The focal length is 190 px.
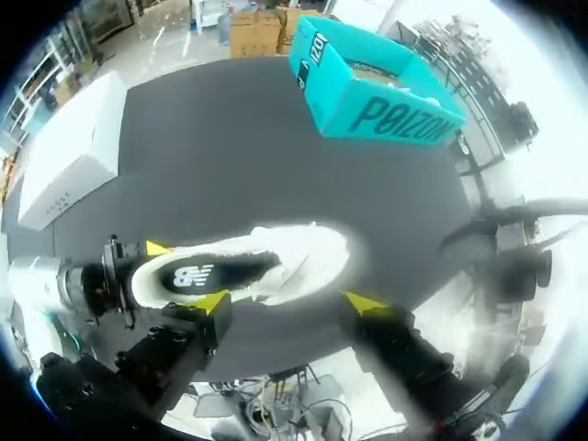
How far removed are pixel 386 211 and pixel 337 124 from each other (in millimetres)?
193

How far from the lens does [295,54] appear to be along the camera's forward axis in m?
0.34

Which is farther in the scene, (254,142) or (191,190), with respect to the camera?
(254,142)

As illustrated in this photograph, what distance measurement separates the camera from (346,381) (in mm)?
939

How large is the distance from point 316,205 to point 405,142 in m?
0.32

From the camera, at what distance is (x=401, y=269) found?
0.34 metres

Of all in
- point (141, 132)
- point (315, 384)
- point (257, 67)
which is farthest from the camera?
point (315, 384)

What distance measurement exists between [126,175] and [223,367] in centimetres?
38.7

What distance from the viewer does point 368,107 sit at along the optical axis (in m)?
0.27

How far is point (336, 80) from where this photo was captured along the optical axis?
23.8 cm

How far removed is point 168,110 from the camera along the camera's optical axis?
1.006ft

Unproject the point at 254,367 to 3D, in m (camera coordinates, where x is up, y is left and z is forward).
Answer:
(-0.242, 0.055, 0.254)

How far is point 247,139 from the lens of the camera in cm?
32.5

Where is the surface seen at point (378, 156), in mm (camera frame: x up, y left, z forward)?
(142, -197, 375)

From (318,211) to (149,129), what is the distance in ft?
1.25

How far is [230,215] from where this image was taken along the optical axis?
0.29 metres

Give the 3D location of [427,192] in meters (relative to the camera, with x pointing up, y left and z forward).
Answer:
(0.073, -0.351, 0.392)

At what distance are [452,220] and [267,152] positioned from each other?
51.7cm

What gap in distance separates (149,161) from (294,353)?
1.405 feet

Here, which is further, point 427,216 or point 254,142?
point 427,216

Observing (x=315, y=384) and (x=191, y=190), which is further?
(x=315, y=384)

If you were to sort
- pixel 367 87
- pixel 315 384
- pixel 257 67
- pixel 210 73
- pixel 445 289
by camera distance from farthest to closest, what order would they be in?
1. pixel 445 289
2. pixel 315 384
3. pixel 257 67
4. pixel 210 73
5. pixel 367 87

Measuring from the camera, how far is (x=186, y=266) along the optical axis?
22.5 cm
